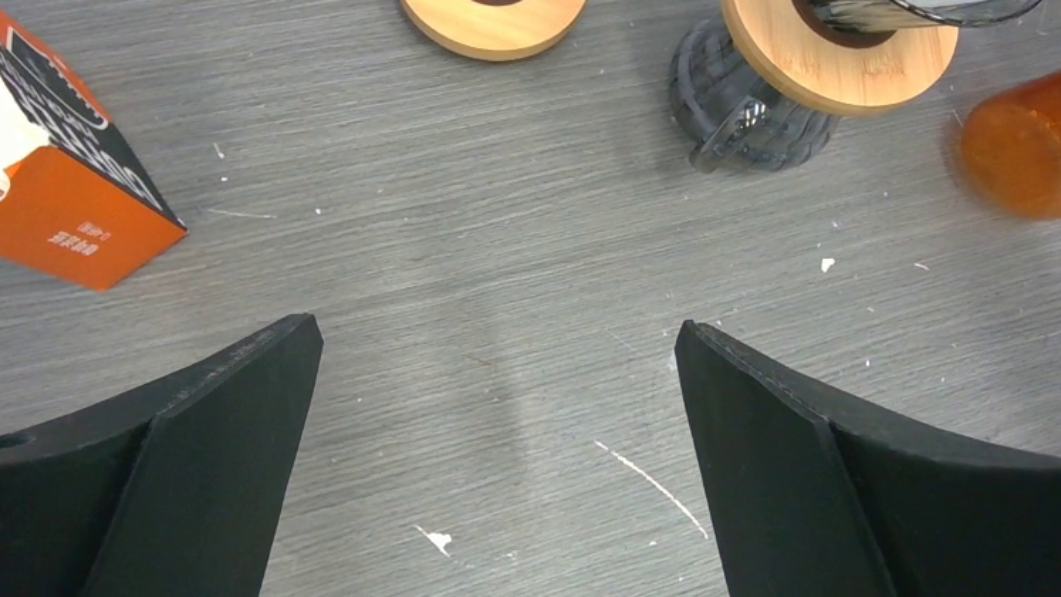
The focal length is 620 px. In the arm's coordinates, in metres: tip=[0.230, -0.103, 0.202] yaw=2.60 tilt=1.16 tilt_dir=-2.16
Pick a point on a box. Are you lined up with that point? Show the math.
Box: pixel (29, 188)
Going straight down, the gripper lands at: (456, 391)
Offset right in the image ≈ -0.158 m
Offset up in the image ≈ 0.059 m
Image right, in the arm's axes = (cos(yaw), sin(yaw)) = (cos(2.60), sin(2.60)) = (-0.857, 0.516)
Image up, in the arm's axes = (-sin(yaw), cos(yaw)) = (-0.516, -0.857)
Move = offset right · image right + offset up · image up = -0.158 · (-0.857, 0.516) + 0.059 · (-0.516, -0.857) = (0.105, -0.132) m
Goal = tip + move = (0.230, -0.103) + (0.105, -0.132) = (0.335, -0.235) m
Length of the move = √(0.105² + (-0.132)²) = 0.169 m
Lined up (within 0.02 m)? 0.169 ≥ 0.02, so no
